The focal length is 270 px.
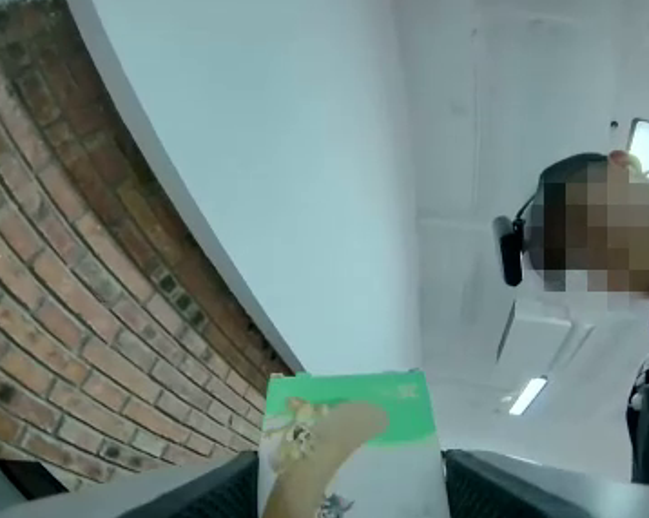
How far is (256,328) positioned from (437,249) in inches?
79.13

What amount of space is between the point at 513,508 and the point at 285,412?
0.278 feet

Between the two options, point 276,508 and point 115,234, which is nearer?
point 276,508

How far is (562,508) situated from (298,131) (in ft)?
3.114

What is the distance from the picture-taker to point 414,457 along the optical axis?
0.256ft

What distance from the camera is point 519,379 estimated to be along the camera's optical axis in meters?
2.786

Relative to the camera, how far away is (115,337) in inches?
21.21

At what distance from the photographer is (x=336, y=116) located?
41.26 inches

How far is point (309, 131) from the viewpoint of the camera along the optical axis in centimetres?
90.4

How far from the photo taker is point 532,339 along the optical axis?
2062 millimetres

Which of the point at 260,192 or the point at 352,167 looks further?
the point at 352,167

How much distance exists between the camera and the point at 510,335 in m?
2.167

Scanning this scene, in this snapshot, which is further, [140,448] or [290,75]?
[290,75]

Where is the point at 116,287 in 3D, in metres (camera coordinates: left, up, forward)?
(0.471, -0.043, 0.553)

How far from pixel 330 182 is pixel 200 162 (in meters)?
0.564

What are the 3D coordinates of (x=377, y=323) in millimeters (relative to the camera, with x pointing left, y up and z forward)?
(-341, -407, 1690)

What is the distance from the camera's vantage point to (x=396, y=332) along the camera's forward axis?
210.2 centimetres

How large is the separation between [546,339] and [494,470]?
283.4 centimetres

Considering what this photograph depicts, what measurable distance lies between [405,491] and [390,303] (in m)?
1.891

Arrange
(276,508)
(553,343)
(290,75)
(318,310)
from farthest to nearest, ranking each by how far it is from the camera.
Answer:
(553,343), (318,310), (290,75), (276,508)

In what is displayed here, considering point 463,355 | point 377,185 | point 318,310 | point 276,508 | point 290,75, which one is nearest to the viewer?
point 276,508

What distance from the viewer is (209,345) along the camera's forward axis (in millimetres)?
774

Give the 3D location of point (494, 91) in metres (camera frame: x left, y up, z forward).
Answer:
(-1.049, 1.147, 1.525)
